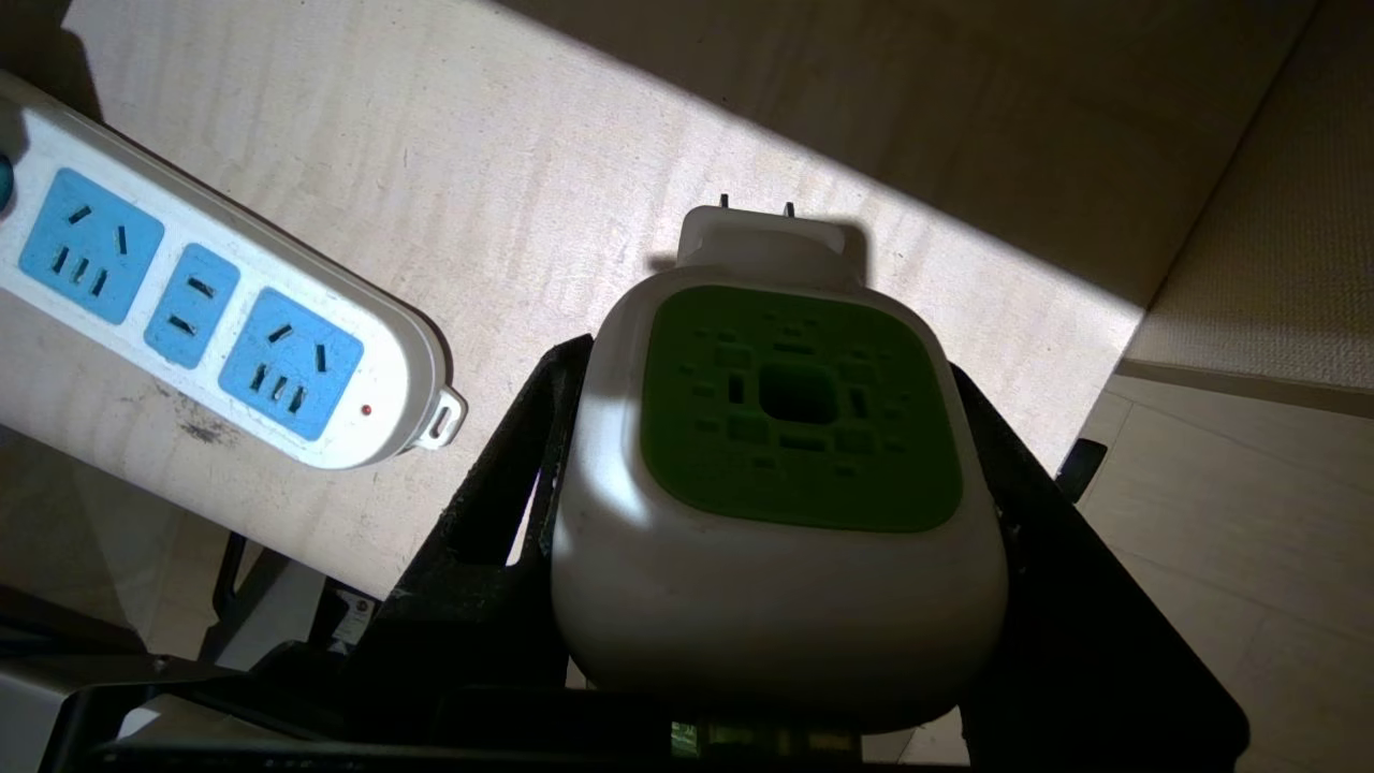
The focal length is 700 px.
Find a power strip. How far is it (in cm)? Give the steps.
Position in the image: (150, 264)
Edges: (155, 376), (251, 213)
Size in the image = sqrt((251 - 155)**2 + (376 - 213)**2) = 189 px
Physical size ~ 5.9 cm
Depth = focal length * physical size / size in the image = 700 * 5.9 / 189 = 21.9 cm
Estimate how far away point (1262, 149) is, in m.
0.196
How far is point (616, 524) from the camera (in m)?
0.073
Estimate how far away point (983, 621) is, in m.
0.074
